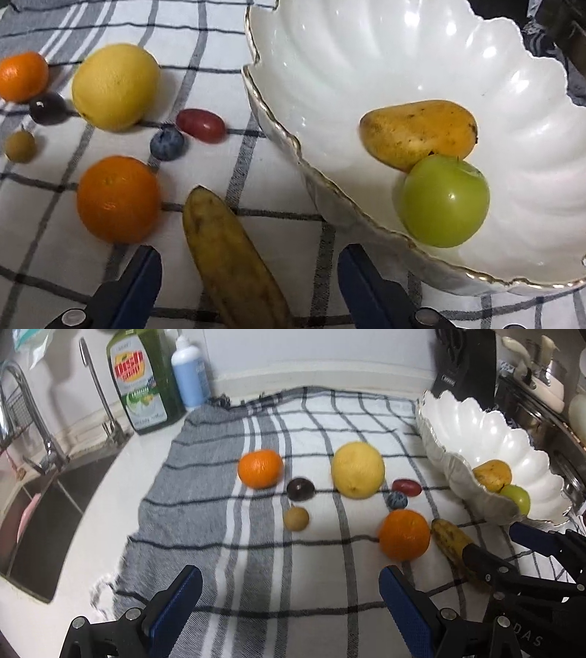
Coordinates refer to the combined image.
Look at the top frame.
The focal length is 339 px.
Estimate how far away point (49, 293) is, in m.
0.148
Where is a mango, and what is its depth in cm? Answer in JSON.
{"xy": [418, 131], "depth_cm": 17.2}
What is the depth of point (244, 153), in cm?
21.0
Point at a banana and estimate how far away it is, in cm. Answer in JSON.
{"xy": [239, 277], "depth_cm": 13.8}
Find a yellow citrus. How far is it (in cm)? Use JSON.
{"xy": [114, 86], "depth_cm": 18.4}
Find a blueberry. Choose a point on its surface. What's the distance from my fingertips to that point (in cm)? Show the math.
Where the fingertips would meet: pixel (251, 254), depth: about 12.9 cm
Blueberry: pixel (167, 142), depth: about 19.7 cm
Ahead = object depth - fingertip depth = 19.7 - 12.9 = 6.8 cm
Right of the fingertips: about -5.0 cm
Down from the fingertips: about -4.8 cm
Straight-line distance = sqrt(ahead^2 + right^2 + down^2) = sqrt(6.8^2 + (-5.0)^2 + (-4.8)^2) = 9.7 cm
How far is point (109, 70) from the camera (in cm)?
18.4
